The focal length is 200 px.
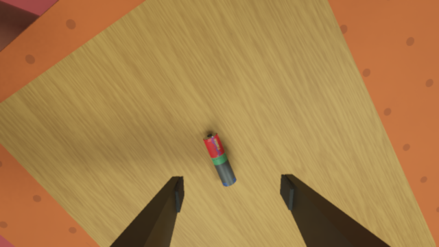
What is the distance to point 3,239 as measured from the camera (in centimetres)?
91.6

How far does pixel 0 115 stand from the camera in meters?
0.172

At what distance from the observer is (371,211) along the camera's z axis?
216mm

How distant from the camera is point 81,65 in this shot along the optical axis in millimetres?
168

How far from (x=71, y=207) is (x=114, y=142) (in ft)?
0.271

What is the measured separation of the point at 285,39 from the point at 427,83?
146 millimetres

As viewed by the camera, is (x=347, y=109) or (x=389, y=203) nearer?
(x=347, y=109)

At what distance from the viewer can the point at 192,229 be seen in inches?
8.19

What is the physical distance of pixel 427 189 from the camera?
21.4 centimetres

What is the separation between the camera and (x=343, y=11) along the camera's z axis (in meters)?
0.170

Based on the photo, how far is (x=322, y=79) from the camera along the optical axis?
182 mm

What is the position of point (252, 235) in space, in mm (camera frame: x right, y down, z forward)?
(35, 120, 213)

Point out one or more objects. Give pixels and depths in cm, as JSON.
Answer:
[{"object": "battery", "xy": [220, 159], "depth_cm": 17.7}]

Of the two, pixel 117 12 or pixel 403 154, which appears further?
pixel 403 154

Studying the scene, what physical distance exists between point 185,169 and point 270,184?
0.087 meters

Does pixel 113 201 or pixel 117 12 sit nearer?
pixel 117 12

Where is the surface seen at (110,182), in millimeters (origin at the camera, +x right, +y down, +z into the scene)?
(-105, 57, 191)

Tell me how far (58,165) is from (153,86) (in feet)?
0.386
